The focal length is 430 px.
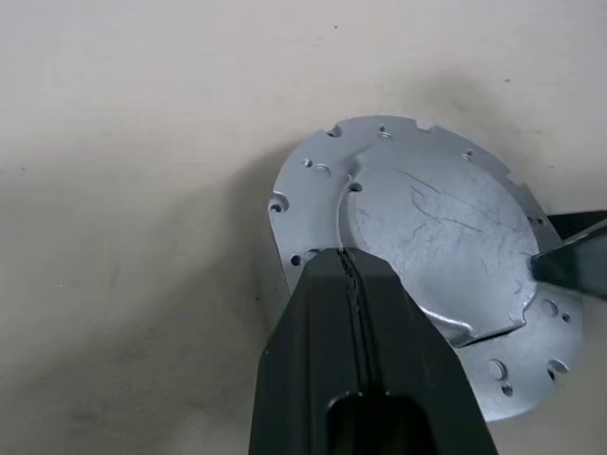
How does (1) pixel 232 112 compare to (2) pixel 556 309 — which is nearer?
(2) pixel 556 309

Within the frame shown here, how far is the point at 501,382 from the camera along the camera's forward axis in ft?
0.34

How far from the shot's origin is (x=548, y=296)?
12.0 centimetres

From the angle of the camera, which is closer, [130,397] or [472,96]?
[130,397]

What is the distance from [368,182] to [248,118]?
63mm

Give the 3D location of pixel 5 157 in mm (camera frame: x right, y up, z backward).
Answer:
(-88, 21, -125)

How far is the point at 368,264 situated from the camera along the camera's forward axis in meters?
0.08

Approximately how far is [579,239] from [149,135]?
0.14 metres

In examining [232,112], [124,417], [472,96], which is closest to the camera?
[124,417]

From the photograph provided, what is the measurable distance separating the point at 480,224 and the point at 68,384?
11.7 centimetres

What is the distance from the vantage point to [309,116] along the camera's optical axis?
173mm

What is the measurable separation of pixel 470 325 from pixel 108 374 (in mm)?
91

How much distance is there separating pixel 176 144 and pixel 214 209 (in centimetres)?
2.8

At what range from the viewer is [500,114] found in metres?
0.22

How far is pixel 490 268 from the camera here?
4.63 inches

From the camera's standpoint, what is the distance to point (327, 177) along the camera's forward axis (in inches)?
4.83

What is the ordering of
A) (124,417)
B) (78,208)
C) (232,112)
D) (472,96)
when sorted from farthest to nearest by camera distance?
(472,96)
(232,112)
(78,208)
(124,417)

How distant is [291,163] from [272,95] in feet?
0.20

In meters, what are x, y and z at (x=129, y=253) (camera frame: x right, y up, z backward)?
(-0.049, -0.007, -0.121)

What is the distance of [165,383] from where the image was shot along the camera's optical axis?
10.6 centimetres

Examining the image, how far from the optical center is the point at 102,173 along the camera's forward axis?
13.1 cm

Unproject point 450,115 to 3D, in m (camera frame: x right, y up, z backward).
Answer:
(0.071, 0.055, -0.204)

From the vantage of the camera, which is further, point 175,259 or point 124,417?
point 175,259
